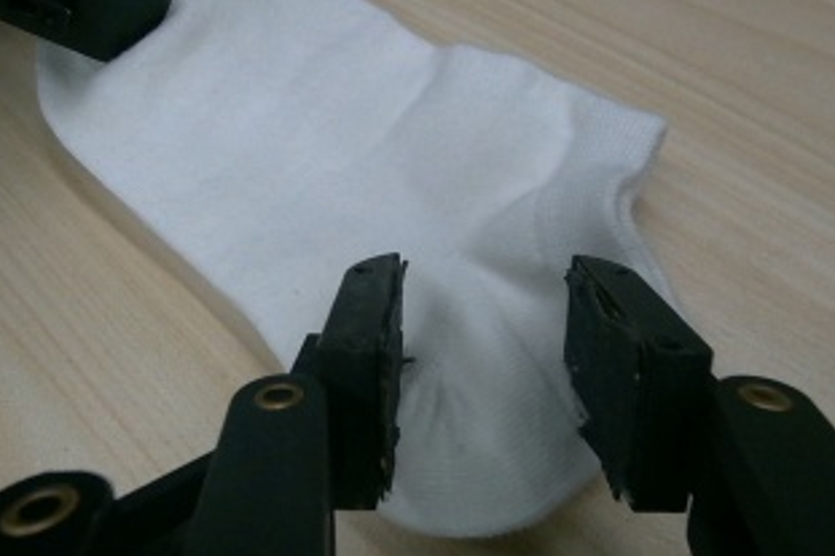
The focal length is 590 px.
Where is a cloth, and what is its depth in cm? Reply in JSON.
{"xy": [307, 141], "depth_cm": 13.3}
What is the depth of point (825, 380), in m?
0.11
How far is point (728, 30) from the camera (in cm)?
15.1
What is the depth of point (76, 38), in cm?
14.3
